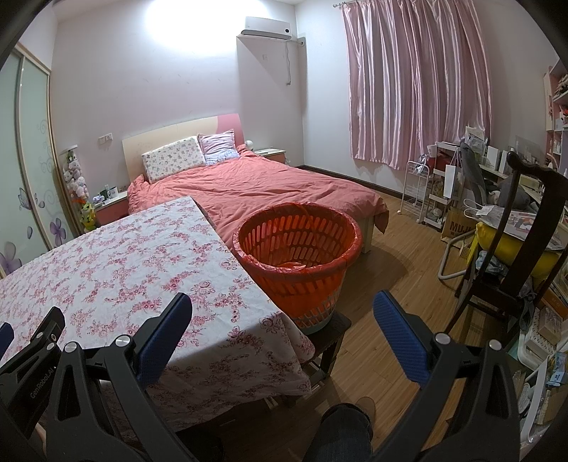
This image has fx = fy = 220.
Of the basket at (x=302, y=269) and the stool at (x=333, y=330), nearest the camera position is the basket.
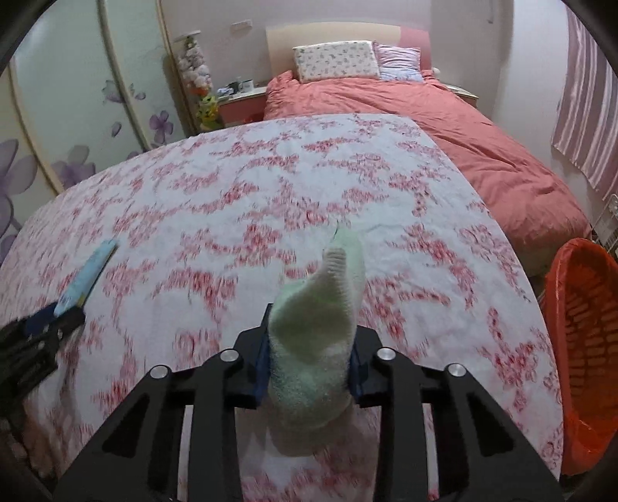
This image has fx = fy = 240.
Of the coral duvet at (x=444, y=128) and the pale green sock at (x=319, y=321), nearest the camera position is the pale green sock.
